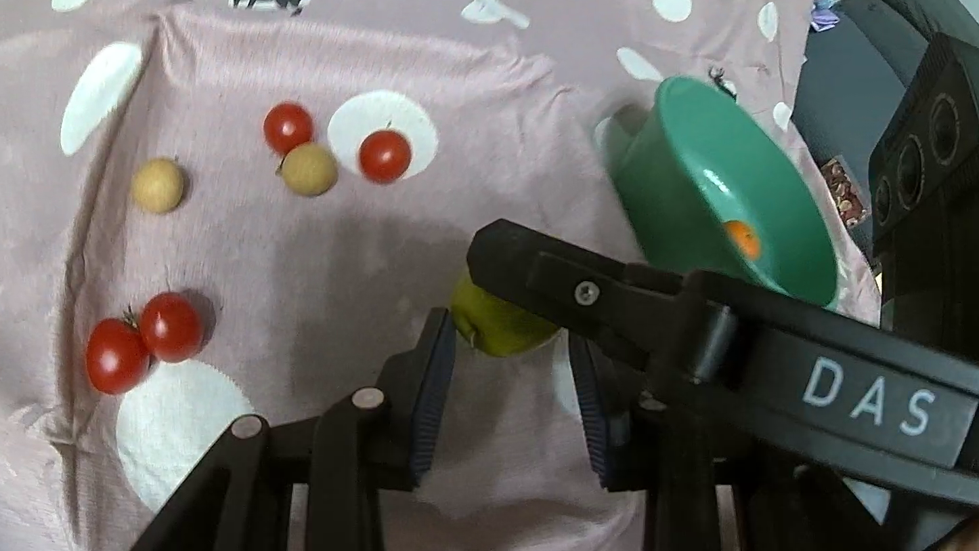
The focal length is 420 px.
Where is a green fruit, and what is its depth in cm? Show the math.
Pixel: (497, 328)
Endpoints: (451, 297), (533, 347)
Span in the image = √((533 − 451)² + (347 − 297)²) = 96 px
Real span ≈ 2.7 cm
Distance = focal length × real span ÷ span in the image = 420 × 2.7 ÷ 96 = 11.8 cm
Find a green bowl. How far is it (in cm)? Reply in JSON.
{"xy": [678, 156], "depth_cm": 21.1}
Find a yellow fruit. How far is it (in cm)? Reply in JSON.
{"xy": [309, 169], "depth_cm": 17.4}
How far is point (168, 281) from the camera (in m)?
0.129
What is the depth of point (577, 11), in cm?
44.4
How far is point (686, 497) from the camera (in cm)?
4.9
